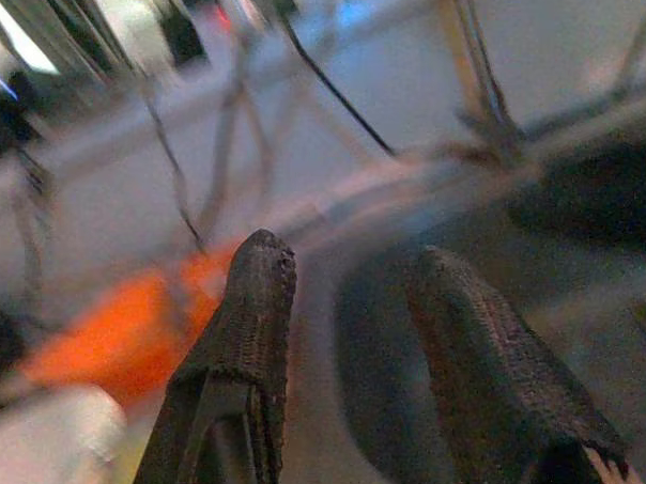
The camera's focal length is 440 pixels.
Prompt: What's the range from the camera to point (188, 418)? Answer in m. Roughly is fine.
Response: 0.06 m

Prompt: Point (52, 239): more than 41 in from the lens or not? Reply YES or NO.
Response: NO

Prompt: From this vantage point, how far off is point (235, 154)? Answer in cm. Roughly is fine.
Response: 51 cm

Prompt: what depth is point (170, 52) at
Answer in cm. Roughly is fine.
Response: 53 cm

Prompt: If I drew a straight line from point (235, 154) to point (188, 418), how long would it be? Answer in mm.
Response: 471 mm

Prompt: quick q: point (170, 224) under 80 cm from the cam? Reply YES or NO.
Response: YES

